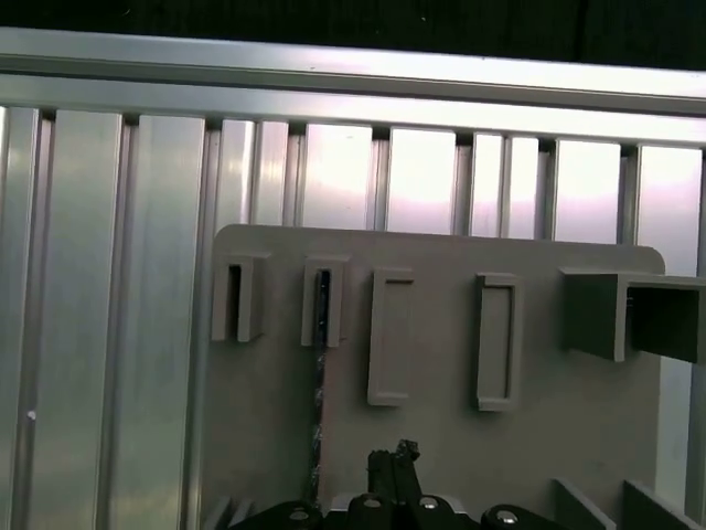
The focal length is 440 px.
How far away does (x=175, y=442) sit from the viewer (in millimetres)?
202

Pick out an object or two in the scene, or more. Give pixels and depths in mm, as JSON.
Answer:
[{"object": "slotted grey block", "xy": [333, 304], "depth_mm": 174}]

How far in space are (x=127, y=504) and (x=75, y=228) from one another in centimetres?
13.1

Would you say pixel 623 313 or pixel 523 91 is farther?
pixel 523 91

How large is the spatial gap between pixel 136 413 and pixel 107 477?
0.111 feet

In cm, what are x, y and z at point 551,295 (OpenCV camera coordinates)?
(9.1, 1.1, 20.0)

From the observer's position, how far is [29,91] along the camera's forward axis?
0.200m

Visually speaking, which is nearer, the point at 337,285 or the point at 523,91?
the point at 337,285

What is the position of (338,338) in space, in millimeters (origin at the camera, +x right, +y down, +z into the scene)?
(-5, 27, 175)

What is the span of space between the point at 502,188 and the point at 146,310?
176mm

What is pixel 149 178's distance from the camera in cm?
20.1

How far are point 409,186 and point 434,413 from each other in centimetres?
10.2

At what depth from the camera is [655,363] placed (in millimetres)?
198

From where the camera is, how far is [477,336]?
7.60 inches

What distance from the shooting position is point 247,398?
190 millimetres

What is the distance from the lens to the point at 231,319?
17.7 centimetres

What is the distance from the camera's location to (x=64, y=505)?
20.2 centimetres
